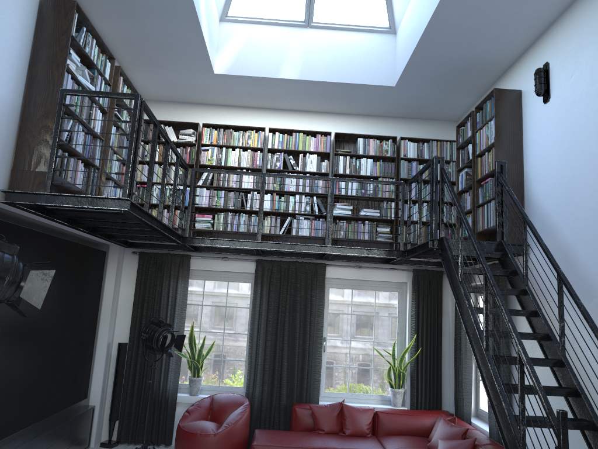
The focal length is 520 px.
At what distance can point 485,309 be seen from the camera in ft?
12.5

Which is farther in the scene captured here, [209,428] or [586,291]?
[209,428]

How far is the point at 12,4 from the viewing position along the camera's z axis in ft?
12.6

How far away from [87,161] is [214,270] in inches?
108

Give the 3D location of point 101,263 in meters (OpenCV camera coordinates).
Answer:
(-2.44, 0.74, 6.39)

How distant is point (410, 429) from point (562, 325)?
305 cm

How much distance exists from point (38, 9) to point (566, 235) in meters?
4.75

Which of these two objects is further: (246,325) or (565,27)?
(246,325)

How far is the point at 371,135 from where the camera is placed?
7046 mm

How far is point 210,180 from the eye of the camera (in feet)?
22.7

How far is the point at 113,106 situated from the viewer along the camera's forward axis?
5312 mm

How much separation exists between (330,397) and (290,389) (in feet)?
1.95

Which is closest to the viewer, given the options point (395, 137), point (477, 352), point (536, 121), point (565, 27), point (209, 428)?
point (477, 352)

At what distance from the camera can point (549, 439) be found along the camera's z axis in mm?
4415

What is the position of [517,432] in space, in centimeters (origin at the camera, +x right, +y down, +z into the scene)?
(135, 142, 321)

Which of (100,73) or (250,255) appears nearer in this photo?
(100,73)

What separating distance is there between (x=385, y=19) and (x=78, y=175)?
407 cm

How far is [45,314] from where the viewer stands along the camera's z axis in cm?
497

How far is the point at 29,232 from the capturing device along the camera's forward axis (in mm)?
4547

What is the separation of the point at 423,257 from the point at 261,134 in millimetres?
2687

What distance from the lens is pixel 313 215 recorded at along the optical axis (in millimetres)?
6879

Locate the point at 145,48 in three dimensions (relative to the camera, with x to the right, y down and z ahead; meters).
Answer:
(-1.72, -1.74, 5.79)

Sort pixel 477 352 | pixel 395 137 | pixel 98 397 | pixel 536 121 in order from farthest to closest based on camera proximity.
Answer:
pixel 395 137 → pixel 98 397 → pixel 536 121 → pixel 477 352
